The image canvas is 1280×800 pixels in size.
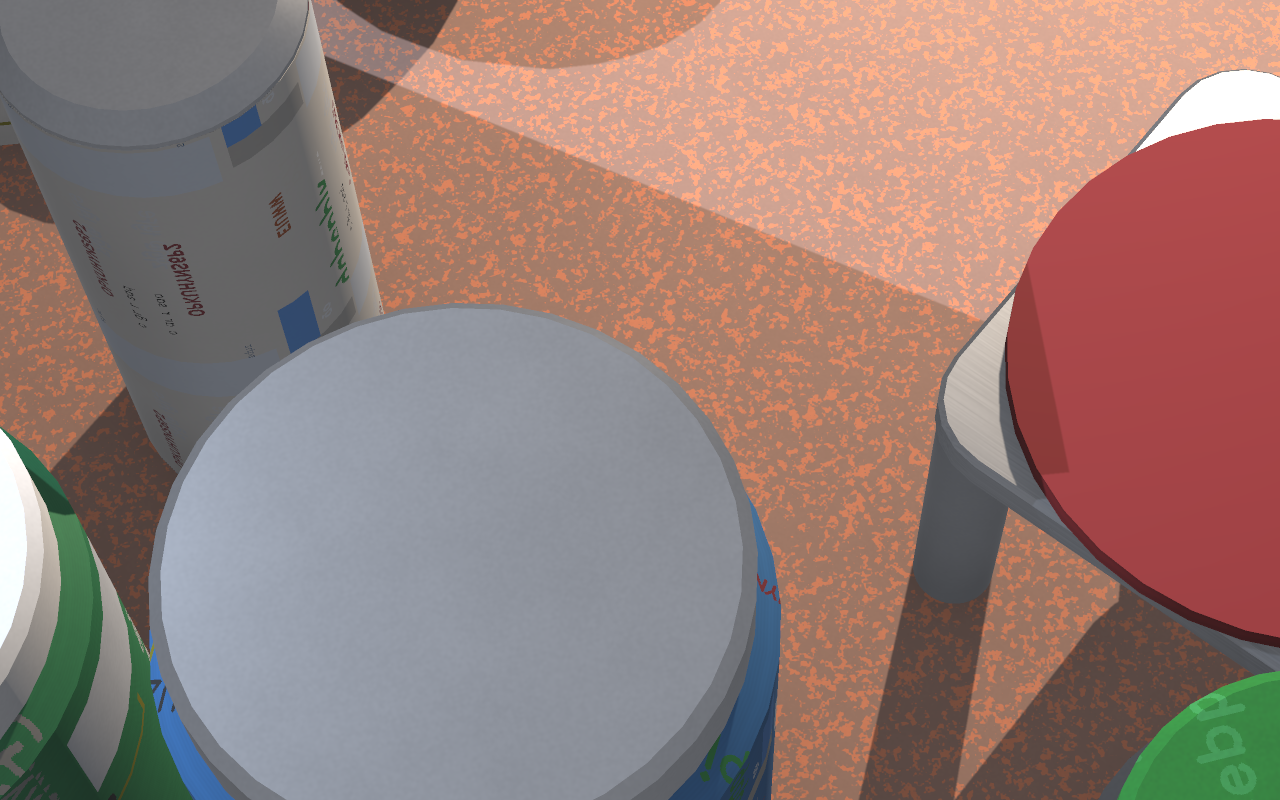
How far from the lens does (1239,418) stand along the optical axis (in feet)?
1.386

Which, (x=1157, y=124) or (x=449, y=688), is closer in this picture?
(x=449, y=688)

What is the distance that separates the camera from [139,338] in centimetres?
44.3

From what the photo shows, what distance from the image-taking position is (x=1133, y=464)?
0.419 metres

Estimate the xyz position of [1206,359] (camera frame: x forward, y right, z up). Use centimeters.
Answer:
(42.8, 9.9, 0.7)

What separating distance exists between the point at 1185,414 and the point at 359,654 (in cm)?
17.0

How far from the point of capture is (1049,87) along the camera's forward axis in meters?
0.543

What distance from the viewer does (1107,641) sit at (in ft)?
1.576

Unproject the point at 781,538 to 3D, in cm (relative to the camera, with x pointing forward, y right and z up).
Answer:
(49.3, 2.8, -2.8)

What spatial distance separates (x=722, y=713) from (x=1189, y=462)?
13.3cm

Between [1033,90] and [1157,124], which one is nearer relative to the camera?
[1157,124]

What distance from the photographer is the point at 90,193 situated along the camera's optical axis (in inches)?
15.72

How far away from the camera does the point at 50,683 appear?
37.3 cm

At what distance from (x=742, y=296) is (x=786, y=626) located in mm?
76

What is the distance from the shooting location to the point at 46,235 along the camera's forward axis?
1.744 ft

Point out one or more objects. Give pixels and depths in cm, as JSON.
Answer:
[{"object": "can", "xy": [191, 188], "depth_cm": 39.7}]

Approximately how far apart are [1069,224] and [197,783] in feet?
0.641

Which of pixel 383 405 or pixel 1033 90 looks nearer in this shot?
pixel 383 405
